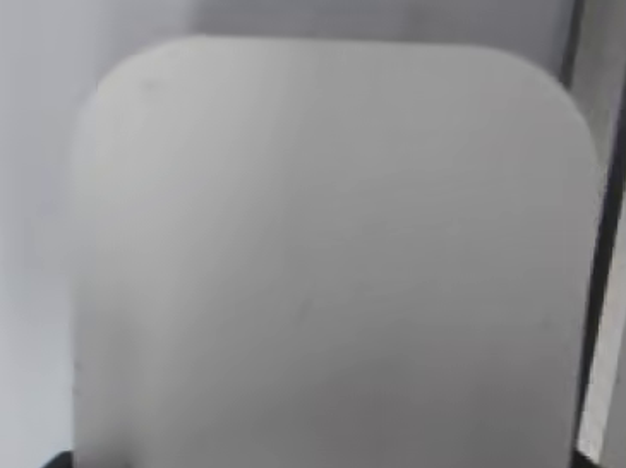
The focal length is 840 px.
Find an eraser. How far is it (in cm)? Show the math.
Pixel: (316, 372)
Edges: (76, 402), (575, 402)
Size in pixels = 575 - 76 = 499 px
True size ≈ 6.2 cm
Distance from the camera = focal length · true size / size in pixels = 840 · 6.2 / 499 = 10.4 cm
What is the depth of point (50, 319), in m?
0.16
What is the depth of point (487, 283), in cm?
10.2
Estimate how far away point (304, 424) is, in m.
0.10
